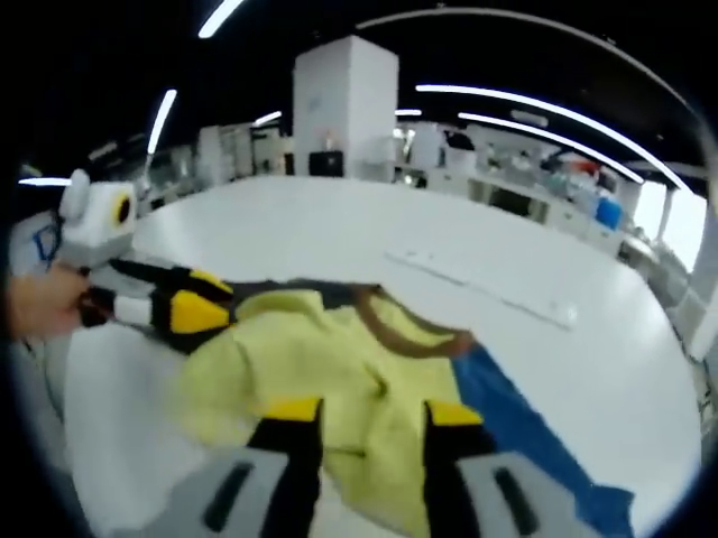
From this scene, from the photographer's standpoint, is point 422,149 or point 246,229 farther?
point 422,149

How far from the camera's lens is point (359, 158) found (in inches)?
96.08

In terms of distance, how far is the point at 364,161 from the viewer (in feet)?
8.244

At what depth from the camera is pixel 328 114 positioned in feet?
7.008

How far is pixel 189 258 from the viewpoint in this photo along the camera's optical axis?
0.372m

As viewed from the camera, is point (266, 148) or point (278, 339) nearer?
point (278, 339)

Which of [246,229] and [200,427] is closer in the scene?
[200,427]

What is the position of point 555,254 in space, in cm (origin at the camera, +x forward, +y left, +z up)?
(43.3, -45.5, 8.8)

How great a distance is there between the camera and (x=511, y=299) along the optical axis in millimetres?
281

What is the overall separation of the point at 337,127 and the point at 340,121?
0.081 m

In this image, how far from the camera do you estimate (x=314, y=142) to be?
7.879 ft

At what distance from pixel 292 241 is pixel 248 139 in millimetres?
6272

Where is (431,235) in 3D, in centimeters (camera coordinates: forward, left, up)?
(45.5, -12.7, 11.2)

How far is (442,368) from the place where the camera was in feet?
0.612

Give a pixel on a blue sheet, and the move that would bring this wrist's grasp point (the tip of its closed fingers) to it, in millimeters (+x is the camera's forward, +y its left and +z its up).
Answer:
(527, 432), offset (2, -115, -56)

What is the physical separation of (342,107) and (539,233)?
8.211 feet

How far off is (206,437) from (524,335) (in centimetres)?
32.1

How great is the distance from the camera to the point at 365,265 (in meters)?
0.348
